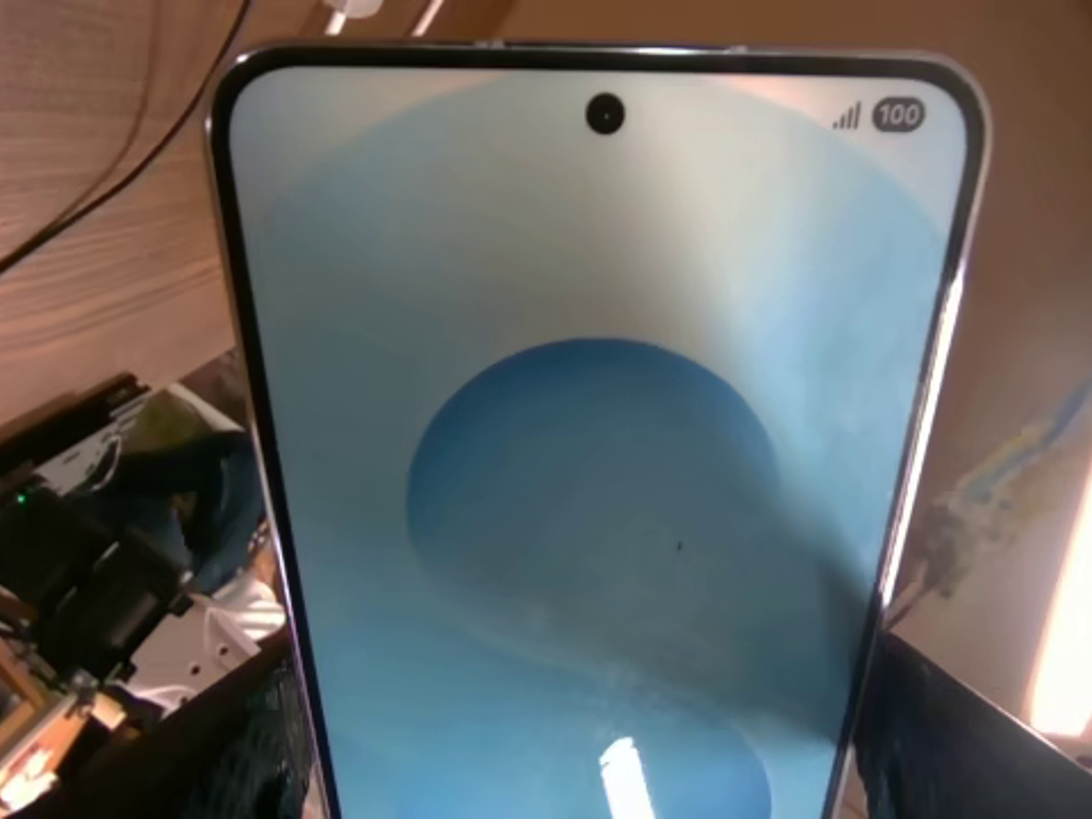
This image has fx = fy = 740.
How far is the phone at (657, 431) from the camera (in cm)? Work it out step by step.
Actual span ≈ 7.1 cm
Edge pixels: (255, 431), (924, 431)
Apparent span = 924 − 255 = 669 px
Distance = focal length × actual span ÷ apparent span = 740 × 7.1 ÷ 669 = 7.9 cm
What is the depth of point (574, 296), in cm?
7.4
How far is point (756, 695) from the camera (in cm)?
9.4
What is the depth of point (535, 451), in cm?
8.1
